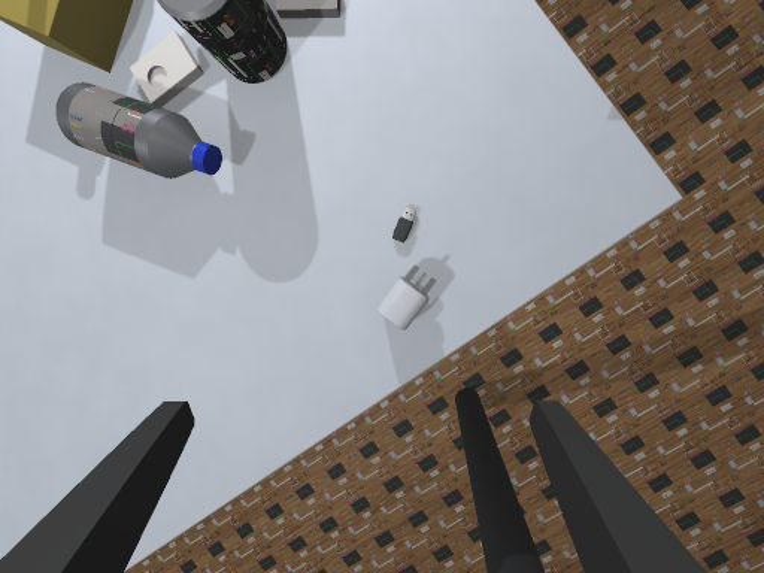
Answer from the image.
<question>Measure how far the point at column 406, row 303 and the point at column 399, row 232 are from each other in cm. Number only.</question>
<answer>7.9</answer>
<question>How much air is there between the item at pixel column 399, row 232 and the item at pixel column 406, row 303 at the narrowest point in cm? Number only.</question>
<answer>2.6</answer>
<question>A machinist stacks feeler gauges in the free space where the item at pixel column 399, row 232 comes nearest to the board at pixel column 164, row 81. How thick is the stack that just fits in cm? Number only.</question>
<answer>27.2</answer>
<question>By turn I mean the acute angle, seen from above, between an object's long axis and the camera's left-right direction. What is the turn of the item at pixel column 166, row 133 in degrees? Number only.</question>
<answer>20</answer>
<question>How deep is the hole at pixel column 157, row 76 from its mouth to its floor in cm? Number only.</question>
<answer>0.5</answer>
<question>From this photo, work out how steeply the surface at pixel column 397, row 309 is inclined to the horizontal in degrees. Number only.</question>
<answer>0</answer>
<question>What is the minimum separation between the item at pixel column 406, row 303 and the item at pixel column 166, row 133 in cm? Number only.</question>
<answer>22.2</answer>
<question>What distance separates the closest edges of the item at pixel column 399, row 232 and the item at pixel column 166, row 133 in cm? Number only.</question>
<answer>19.9</answer>
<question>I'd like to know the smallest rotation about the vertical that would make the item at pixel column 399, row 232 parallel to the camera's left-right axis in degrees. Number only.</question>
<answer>67</answer>
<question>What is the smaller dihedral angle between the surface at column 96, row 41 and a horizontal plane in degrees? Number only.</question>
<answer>90</answer>
